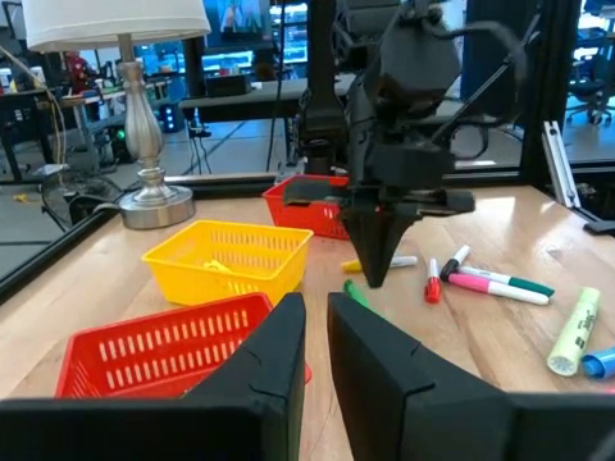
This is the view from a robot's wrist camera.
estimated depth of pixel <9, 123>: 348.5 centimetres
pixel <67, 301> distance from viewpoint: 45.7 centimetres
Euclidean distance pixel <258, 100> to pixel <569, 339>: 95.9 centimetres
depth at pixel <59, 88>: 362.3 centimetres
point-to-point distance pixel <9, 123>–pixel <59, 88>: 53.8 centimetres
pixel <328, 51> depth estimate: 64.8 centimetres
pixel <258, 100> vs pixel <45, 109> farther: pixel <45, 109>
